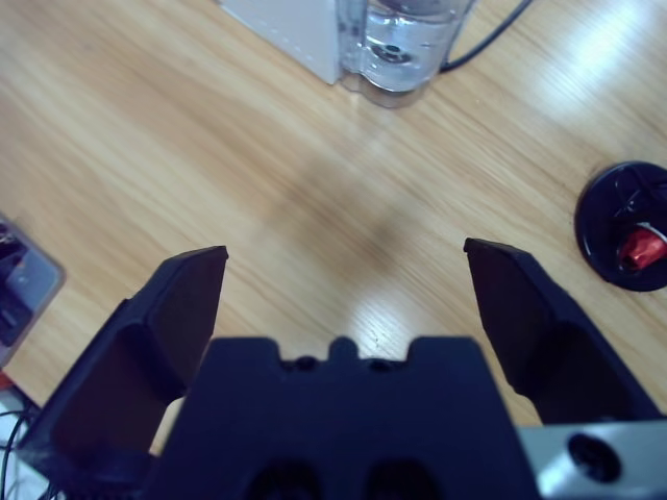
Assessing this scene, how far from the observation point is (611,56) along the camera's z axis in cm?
26.7

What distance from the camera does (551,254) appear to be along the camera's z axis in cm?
26.3

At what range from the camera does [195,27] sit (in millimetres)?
272

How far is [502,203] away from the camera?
265 millimetres

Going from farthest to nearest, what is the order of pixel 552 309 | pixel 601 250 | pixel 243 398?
pixel 601 250 → pixel 552 309 → pixel 243 398

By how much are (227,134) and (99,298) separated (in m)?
0.179

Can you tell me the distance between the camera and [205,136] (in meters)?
0.268

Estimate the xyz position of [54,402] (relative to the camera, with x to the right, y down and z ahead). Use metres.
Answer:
(-0.051, 0.025, 0.054)

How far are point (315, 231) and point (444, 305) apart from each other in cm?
12.6

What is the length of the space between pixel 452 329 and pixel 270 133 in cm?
22.9

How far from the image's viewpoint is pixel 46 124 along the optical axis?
0.886ft

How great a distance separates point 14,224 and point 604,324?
1.720 ft

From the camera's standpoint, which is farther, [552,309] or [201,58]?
[201,58]

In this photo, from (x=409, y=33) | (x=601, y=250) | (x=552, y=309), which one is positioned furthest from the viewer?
(x=601, y=250)

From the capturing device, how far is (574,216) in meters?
0.263

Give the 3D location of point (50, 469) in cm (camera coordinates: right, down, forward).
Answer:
(-4.8, 3.4, 4.9)

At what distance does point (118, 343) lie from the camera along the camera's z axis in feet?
0.220

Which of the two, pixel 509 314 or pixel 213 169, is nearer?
pixel 509 314

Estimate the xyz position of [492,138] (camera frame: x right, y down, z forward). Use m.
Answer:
(0.130, -0.109, 0.266)

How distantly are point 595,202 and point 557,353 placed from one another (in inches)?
9.89

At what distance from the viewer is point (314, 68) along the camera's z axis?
25.9cm

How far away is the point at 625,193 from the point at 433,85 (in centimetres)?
18.4
